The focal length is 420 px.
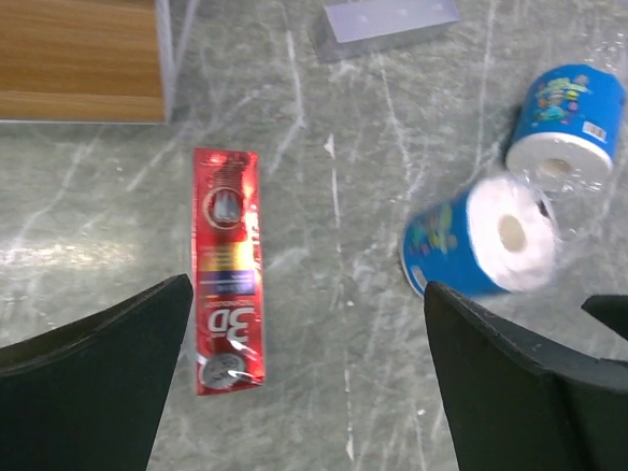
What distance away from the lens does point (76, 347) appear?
8.5 cm

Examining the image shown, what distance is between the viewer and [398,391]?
43.3cm

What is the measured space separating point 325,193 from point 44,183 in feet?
0.796

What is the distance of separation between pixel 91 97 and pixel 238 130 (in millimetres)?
123

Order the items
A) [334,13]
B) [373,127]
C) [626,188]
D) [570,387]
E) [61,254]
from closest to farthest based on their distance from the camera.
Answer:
[570,387], [61,254], [334,13], [373,127], [626,188]

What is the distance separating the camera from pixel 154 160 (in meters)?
0.366

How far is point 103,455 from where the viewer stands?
0.093 m

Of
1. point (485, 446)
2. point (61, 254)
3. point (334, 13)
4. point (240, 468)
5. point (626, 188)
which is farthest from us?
point (626, 188)

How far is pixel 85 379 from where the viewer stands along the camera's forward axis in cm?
8.6

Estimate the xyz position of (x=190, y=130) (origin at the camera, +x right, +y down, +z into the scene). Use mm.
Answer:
(-111, -95, 382)

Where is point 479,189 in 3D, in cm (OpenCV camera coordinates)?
(14.6, -4.0, 36.9)

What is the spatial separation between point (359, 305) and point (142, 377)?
330mm

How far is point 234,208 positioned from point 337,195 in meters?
0.123

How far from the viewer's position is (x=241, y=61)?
0.408 m

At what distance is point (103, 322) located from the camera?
10.1cm

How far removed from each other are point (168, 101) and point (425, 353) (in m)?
0.357

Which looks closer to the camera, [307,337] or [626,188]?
[307,337]

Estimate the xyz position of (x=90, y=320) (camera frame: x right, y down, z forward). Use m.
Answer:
(-0.054, 0.021, 0.103)

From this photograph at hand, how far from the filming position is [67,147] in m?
0.342

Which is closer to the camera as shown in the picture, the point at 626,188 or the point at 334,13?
the point at 334,13

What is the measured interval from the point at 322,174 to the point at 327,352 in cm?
17.6

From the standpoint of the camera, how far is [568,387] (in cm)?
6.1

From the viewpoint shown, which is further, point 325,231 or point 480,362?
point 325,231
